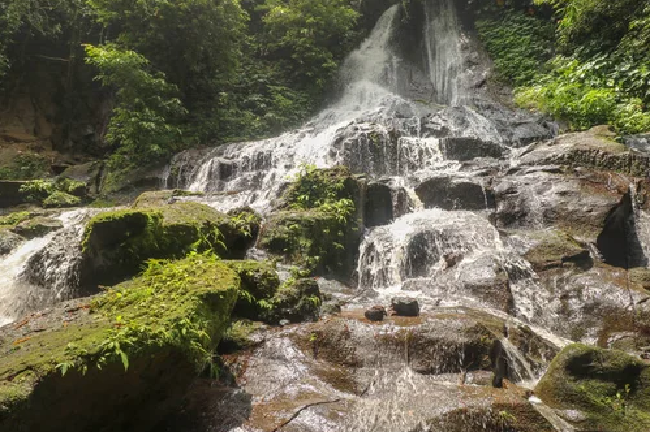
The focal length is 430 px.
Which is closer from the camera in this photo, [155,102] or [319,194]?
[319,194]

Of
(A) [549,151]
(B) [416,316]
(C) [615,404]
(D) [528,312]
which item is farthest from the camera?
(A) [549,151]

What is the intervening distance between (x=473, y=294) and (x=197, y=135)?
12217 mm

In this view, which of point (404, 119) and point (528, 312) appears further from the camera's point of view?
point (404, 119)

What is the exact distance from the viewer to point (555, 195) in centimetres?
783

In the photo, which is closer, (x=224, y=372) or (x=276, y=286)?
(x=224, y=372)

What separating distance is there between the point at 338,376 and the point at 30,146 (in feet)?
53.7

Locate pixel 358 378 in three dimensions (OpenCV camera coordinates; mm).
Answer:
(317, 1493, 3927)

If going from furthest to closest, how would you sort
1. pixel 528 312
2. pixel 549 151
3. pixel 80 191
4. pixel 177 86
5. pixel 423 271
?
1. pixel 177 86
2. pixel 80 191
3. pixel 549 151
4. pixel 423 271
5. pixel 528 312

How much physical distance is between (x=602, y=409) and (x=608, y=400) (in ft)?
0.40

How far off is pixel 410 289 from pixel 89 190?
35.8 ft

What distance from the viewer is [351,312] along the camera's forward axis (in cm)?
546

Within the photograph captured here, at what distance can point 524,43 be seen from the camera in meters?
17.5

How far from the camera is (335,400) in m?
3.51

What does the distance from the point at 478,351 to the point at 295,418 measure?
188 cm

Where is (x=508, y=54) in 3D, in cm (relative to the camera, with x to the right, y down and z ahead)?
(772, -680, 1760)

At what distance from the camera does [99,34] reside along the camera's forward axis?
1794 cm

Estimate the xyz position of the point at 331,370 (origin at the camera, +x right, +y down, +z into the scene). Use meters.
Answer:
(0.07, 1.44, 4.00)

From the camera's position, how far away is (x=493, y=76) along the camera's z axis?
1760cm

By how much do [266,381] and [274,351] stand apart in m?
0.43

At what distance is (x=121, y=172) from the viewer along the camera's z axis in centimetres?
1402

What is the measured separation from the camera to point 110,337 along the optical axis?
8.93 ft

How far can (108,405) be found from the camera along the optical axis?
276cm
